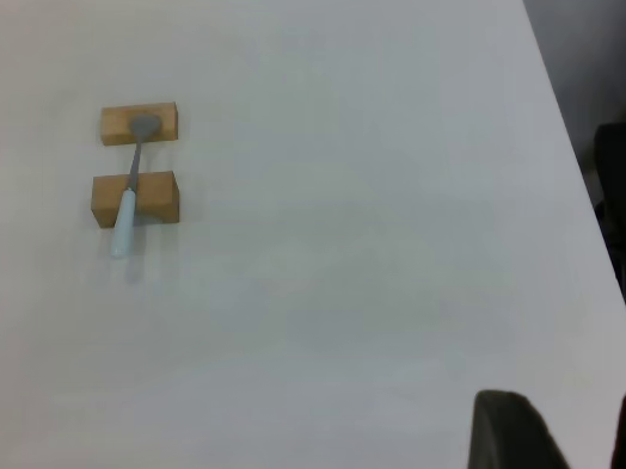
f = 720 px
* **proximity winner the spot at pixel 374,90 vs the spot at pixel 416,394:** The spot at pixel 416,394
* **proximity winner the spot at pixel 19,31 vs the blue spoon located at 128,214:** The blue spoon located at 128,214
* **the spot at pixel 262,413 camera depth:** 49.2 cm
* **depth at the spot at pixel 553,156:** 60.9 cm
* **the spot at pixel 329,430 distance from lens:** 48.7 cm
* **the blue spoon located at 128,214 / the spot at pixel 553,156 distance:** 34.5 cm
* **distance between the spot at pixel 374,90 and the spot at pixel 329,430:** 30.5 cm
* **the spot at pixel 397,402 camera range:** 49.8 cm
